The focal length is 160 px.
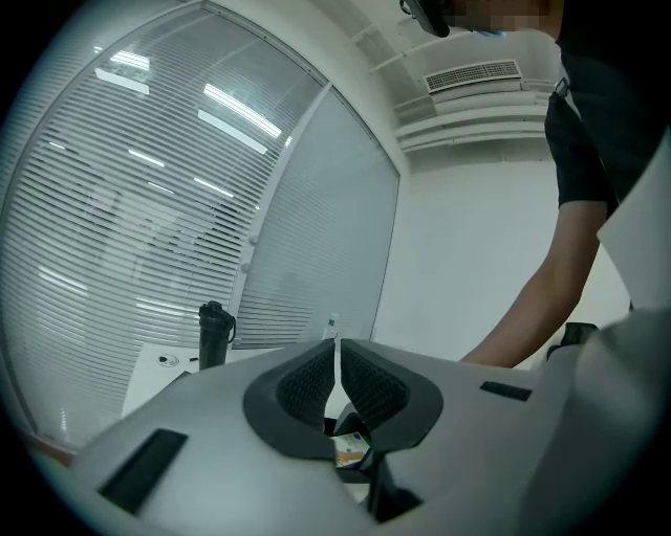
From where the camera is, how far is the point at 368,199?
1.030m

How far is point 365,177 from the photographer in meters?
0.983

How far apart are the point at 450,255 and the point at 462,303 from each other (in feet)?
1.226

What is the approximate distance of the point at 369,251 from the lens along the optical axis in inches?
43.13

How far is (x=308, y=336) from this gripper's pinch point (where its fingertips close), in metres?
0.759

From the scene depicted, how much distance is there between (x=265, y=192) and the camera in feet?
1.813

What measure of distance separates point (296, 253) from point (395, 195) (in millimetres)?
1116

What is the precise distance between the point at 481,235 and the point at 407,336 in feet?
3.274

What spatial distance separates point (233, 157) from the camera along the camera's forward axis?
1.476 feet

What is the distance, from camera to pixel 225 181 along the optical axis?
45.1 cm

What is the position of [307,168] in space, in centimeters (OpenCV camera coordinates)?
(-13.8, -45.4, 67.3)

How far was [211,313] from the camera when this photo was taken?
0.329m

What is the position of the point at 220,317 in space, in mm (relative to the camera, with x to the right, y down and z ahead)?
(-291, 135, 332)

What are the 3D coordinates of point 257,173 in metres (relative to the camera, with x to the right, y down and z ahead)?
(-0.307, -0.351, 0.523)

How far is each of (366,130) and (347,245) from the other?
898 millimetres

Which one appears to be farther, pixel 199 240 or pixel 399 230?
pixel 399 230

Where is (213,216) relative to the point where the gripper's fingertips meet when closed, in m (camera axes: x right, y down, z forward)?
(-0.423, -0.215, 0.330)

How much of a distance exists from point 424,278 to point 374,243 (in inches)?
19.97

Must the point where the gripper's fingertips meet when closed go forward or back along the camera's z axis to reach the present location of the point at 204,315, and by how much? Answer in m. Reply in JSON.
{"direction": "forward", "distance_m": 0.207}

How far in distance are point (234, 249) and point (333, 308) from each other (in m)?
0.603

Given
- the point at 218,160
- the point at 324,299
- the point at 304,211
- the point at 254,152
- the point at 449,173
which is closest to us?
the point at 218,160

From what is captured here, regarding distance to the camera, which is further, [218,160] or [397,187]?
[397,187]

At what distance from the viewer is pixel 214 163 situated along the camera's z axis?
410 mm

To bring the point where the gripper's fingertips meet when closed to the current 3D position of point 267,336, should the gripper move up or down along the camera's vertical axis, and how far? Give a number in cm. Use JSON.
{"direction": "down", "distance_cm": 26.2}

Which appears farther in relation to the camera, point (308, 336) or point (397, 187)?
point (397, 187)

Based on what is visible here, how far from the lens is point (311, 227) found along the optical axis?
728 mm

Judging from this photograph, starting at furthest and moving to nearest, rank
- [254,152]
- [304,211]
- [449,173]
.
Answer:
[449,173] → [304,211] → [254,152]
